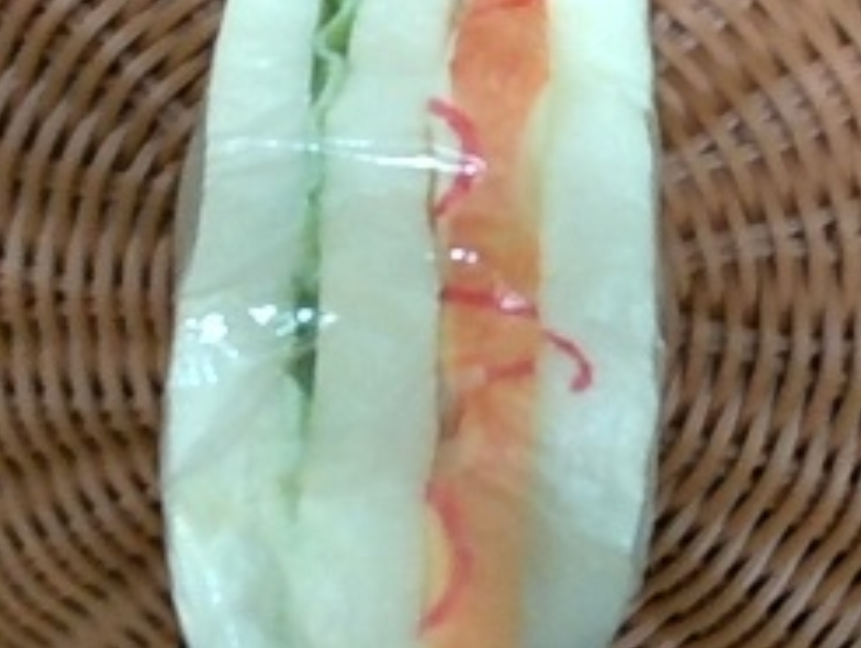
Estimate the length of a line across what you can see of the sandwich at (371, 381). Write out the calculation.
True span ≈ 4.7 cm
Endpoints: (169, 381), (659, 381)
Span in pixels = 659 − 169 = 490 px
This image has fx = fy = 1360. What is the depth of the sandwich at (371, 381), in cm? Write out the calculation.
Depth = focal length × true span / span in pixels = 1360 × 4.7 / 490 = 13.0 cm
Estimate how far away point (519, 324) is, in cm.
12.9
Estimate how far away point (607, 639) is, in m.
0.131
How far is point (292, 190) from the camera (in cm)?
13.5
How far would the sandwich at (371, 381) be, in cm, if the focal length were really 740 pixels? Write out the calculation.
Depth = focal length × true span / span in pixels = 740 × 4.7 / 490 = 7.1 cm
